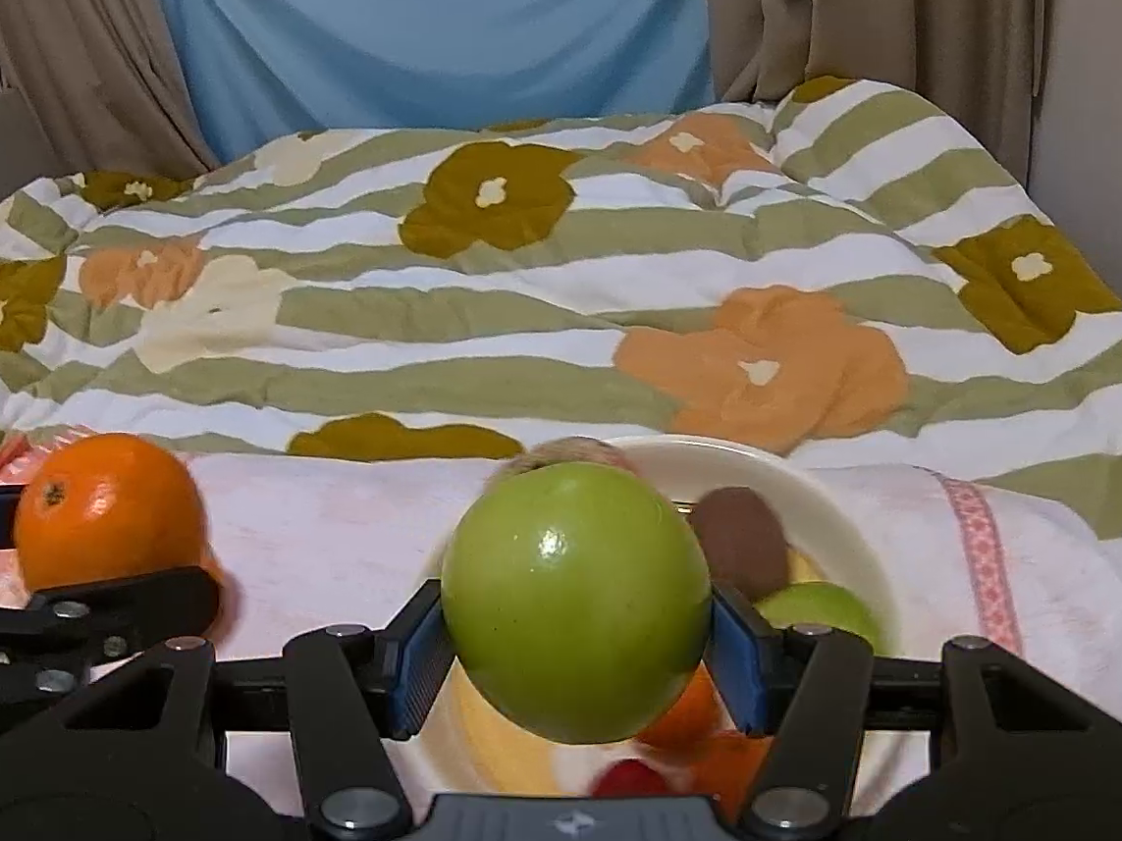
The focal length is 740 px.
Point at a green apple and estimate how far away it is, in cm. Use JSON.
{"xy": [577, 601], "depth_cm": 10.9}
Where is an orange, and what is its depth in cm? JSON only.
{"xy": [109, 510], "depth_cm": 14.7}
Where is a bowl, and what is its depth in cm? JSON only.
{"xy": [758, 470], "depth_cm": 31.2}
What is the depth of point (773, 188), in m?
0.877
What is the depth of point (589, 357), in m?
0.712
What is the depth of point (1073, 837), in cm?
4.4
